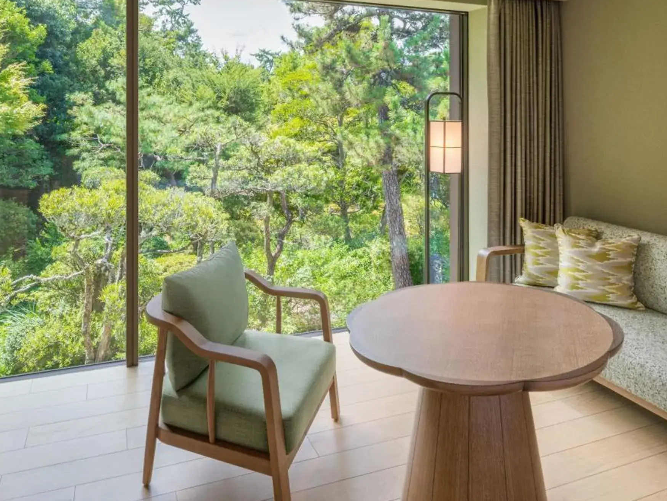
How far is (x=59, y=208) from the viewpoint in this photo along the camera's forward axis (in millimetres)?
3272

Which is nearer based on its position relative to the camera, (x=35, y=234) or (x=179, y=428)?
(x=179, y=428)

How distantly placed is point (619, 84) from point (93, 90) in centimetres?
328

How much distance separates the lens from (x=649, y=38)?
3258 mm

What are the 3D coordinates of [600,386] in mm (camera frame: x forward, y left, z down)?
(3099, -1475, 739)

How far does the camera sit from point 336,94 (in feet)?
12.8

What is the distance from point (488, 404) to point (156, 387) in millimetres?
1217

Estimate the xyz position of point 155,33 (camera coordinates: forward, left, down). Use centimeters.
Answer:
(335, 109, -133)

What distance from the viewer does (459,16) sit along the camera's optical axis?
13.0ft

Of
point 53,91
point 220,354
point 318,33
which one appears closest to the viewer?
point 220,354

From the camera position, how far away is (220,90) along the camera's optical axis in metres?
3.65

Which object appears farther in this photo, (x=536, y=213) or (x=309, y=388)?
(x=536, y=213)

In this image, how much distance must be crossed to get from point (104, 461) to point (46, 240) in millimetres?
1402

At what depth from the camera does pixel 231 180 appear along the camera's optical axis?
3747 millimetres

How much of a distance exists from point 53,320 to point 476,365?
2657mm

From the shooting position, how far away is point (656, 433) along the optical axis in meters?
2.63

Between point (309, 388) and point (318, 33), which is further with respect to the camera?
point (318, 33)

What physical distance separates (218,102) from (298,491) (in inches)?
96.6

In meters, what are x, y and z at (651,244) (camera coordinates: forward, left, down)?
(3.13, -1.82, -0.04)

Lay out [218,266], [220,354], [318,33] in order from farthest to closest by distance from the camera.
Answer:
[318,33] > [218,266] > [220,354]

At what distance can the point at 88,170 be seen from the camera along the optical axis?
10.8ft

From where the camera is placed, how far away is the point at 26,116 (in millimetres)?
3117

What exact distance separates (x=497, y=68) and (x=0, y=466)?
3.54 meters
